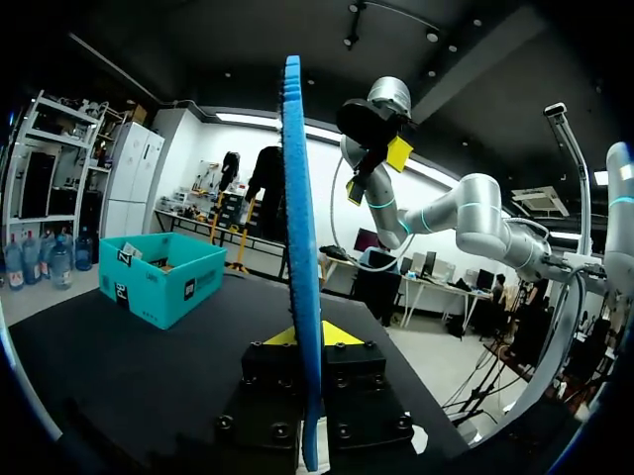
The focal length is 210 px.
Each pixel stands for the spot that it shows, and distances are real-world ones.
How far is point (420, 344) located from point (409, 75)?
11.507 ft

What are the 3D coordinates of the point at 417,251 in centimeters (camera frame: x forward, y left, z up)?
(337.4, -179.9, -16.3)

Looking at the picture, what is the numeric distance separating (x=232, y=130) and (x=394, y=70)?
2822 millimetres

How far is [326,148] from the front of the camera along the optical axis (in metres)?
3.19

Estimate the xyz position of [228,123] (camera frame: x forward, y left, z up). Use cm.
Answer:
(311.6, 157.5, 216.9)

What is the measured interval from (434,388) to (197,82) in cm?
542.3

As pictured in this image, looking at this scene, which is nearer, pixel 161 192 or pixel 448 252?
pixel 161 192

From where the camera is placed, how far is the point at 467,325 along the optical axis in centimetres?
309.4

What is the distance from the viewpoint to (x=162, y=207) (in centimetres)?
274.7

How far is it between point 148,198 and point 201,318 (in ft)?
10.78

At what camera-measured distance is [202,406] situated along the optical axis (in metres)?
0.23

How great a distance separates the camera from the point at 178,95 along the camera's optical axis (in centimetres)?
236.2

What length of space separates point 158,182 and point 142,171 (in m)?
0.40

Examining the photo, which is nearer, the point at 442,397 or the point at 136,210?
the point at 442,397

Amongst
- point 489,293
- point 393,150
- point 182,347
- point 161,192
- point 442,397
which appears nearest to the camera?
point 393,150

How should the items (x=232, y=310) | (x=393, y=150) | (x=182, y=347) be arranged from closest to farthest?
(x=393, y=150) < (x=182, y=347) < (x=232, y=310)

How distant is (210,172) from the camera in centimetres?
318.4

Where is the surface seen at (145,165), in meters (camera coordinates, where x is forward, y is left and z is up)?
(2.211, 2.558, 1.157)

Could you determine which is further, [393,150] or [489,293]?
[489,293]

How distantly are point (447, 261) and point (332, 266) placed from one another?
234.4cm

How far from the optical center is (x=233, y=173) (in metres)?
2.46

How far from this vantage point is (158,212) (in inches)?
105.41

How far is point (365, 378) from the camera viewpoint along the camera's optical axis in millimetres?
63
